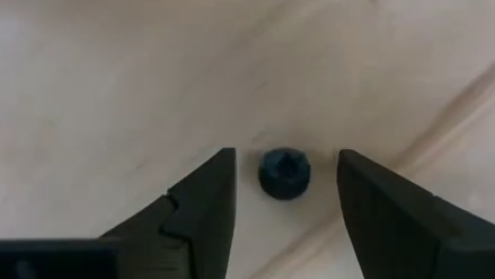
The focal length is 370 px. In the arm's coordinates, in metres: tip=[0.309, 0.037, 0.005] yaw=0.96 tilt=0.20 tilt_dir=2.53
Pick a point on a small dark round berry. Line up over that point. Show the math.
Small dark round berry: pixel (285, 169)
Where the gripper would land: (286, 155)
Gap right in the image: about 0.000 m
Gap up in the image: about -0.005 m
Image right, in the arm's axes = (cos(yaw), sin(yaw)) = (cos(0.96), sin(0.96)) = (0.574, 0.819)
Image up, in the arm's axes = (-sin(yaw), cos(yaw)) = (-0.819, 0.574)
Move = gap right * image right + gap up * image up = 0.000 * (0.574, 0.819) + (-0.005) * (-0.819, 0.574) = (0.004, -0.003) m
Goal = tip + move = (0.309, 0.037) + (0.004, -0.003) = (0.313, 0.034) m
Distance to move = sqrt(0.004^2 + (-0.003)^2) = 0.005 m
Lined up before moving (within 0.02 m)? 0.005 < 0.02, so yes
